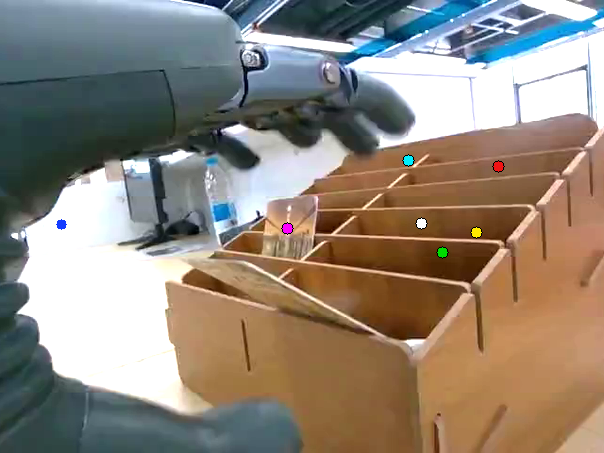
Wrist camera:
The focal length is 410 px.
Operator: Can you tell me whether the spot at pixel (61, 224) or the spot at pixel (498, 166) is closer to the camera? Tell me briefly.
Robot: the spot at pixel (498, 166)
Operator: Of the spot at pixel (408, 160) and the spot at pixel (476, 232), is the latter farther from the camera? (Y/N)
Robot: N.
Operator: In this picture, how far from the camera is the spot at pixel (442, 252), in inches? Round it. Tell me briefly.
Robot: Somewhere near 7 in.
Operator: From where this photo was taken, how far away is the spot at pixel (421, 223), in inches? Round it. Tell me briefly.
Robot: Somewhere near 8 in.
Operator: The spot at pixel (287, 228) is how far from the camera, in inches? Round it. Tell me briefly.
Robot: Close to 10 in.
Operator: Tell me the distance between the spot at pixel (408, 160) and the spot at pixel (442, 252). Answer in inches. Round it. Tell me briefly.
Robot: It comes to 5 in.
